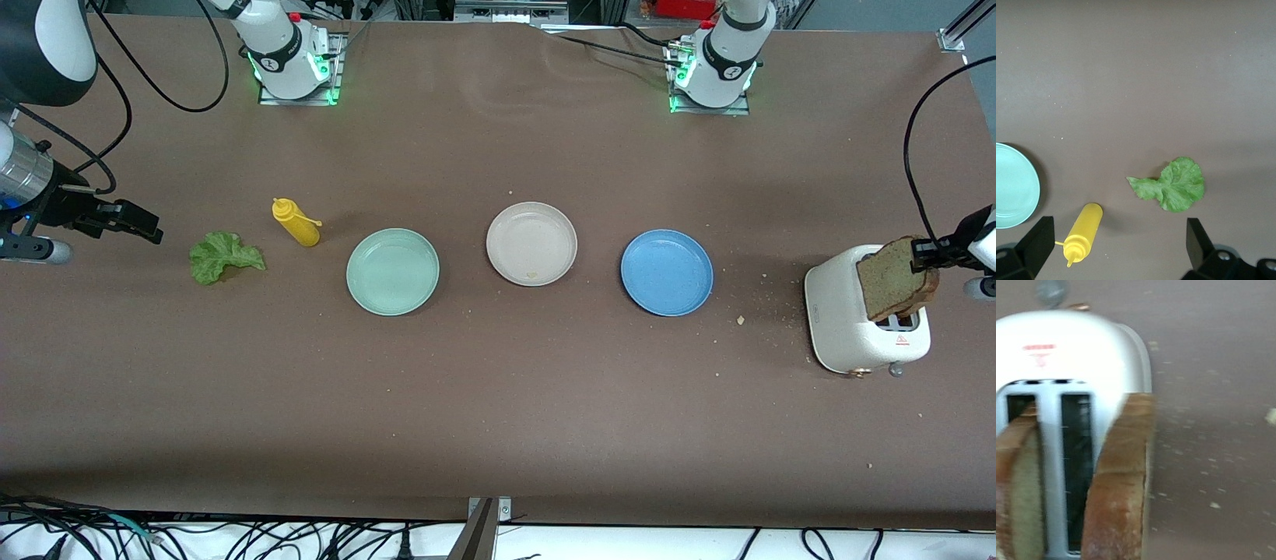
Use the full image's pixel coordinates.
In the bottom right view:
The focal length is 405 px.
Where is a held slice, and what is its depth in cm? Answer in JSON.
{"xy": [1119, 492], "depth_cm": 13.6}
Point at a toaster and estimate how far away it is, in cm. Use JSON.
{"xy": [1060, 353], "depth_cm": 29.1}
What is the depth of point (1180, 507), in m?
0.474
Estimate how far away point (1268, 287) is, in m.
0.428
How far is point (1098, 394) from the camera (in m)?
0.298
